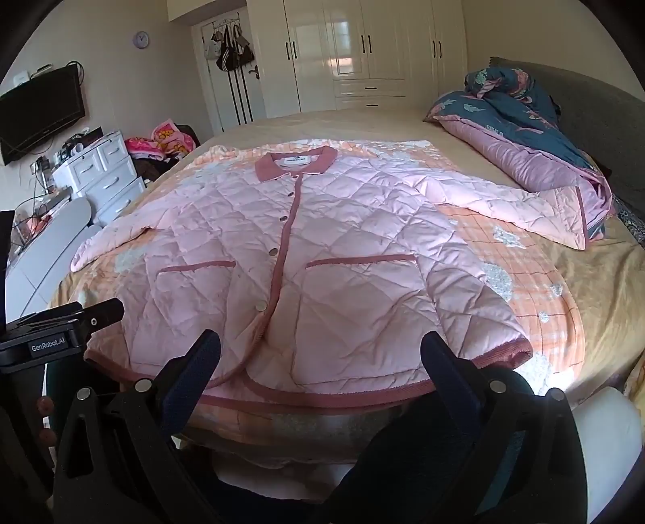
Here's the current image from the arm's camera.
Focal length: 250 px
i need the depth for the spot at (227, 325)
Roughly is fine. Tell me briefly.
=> It's roughly 27cm from the lens.
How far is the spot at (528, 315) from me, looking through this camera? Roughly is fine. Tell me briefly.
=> The depth is 23cm.
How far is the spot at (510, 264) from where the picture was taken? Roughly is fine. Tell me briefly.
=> 30cm.
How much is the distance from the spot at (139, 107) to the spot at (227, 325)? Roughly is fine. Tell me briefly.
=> 261cm or so.
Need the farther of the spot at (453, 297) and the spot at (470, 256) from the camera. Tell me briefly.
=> The spot at (470, 256) is the farther one.
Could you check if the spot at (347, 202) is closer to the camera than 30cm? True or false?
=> false
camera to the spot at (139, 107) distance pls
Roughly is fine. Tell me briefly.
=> 152cm or so.
